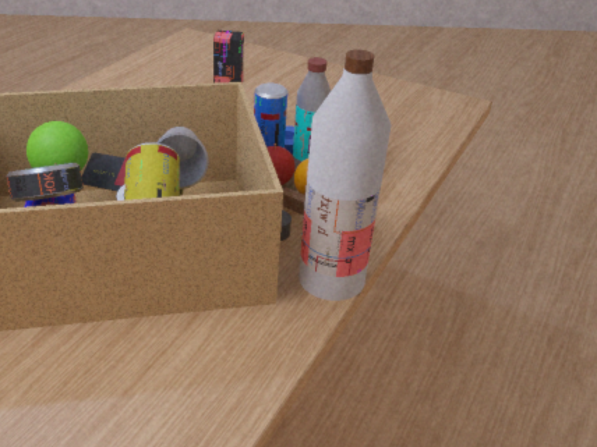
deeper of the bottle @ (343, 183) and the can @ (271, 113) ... The can.
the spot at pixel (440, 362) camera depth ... 159 centimeters.
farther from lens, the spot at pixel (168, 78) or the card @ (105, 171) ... The spot at pixel (168, 78).
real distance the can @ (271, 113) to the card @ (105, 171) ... 28 centimeters.
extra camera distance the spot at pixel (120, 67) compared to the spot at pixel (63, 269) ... 68 centimeters.
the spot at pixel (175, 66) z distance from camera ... 142 centimeters.
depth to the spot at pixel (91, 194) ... 99 centimeters.
